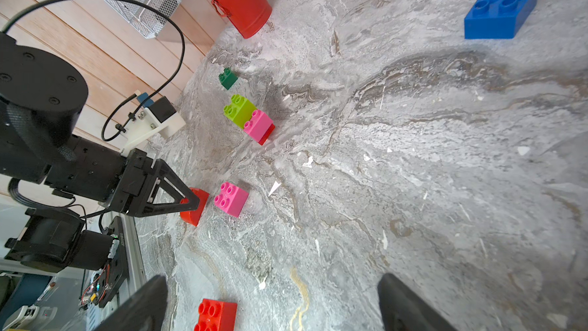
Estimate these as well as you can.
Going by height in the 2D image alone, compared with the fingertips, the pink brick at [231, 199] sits higher.
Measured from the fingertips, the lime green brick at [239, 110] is 217 mm away.
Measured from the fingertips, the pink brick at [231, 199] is 186 mm away.
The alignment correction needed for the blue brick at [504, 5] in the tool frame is 168 mm to the right and 112 mm up.
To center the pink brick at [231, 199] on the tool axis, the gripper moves 56 mm to the left and 73 mm down.
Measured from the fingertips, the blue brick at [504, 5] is 241 mm away.
